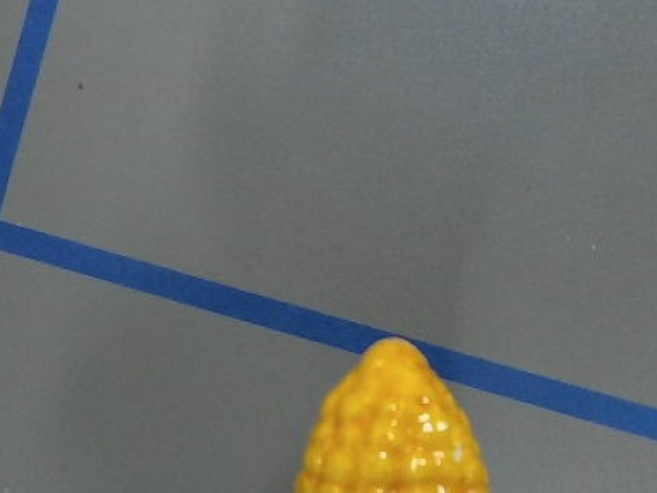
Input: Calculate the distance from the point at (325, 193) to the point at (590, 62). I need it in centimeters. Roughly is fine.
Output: 10
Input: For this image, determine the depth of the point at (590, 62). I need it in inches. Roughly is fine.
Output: 10
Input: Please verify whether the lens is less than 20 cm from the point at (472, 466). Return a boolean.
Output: True
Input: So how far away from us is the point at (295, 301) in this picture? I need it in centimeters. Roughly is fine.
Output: 27
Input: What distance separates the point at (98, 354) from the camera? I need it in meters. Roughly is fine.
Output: 0.27
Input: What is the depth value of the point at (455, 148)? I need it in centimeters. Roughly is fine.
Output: 26
